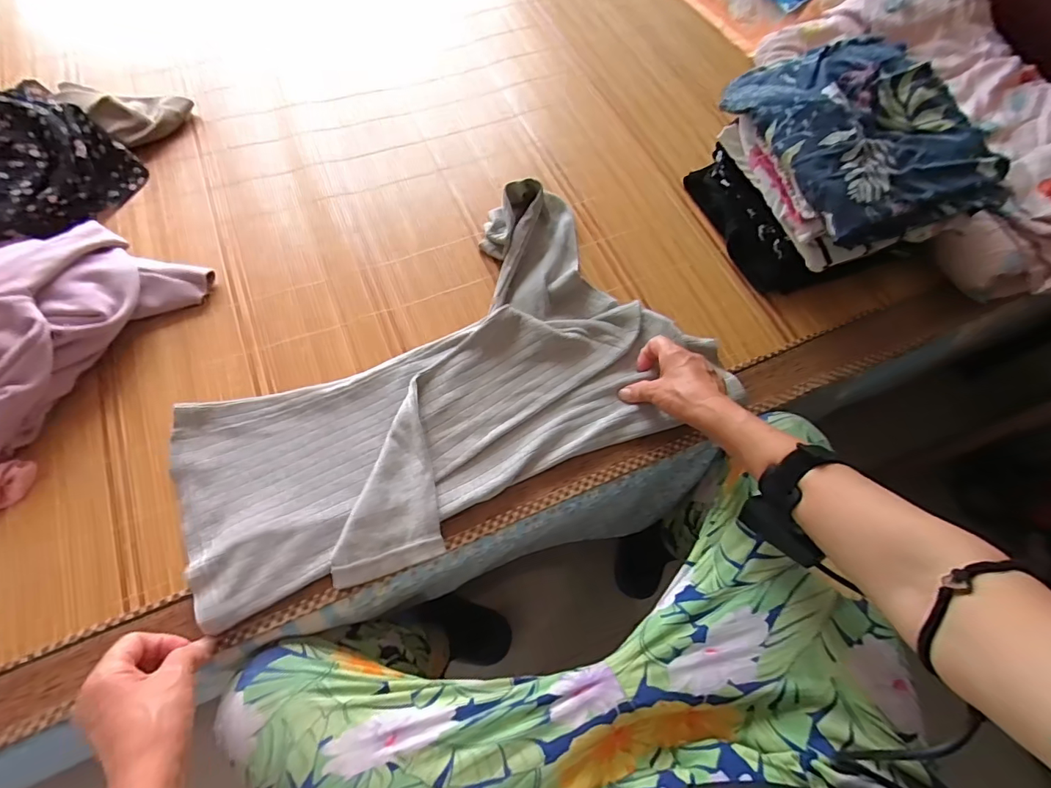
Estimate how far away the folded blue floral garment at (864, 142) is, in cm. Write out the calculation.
Endpoints: (723, 92), (1009, 193)
True span ≈ 34.4 cm
Span in the image = √((1009 - 723)² + (193 - 92)²) = 303 px
Focal length ≈ 490 px
Distance = focal length · true span / span in the image = 490 · 34.4 / 303 = 55.6 cm
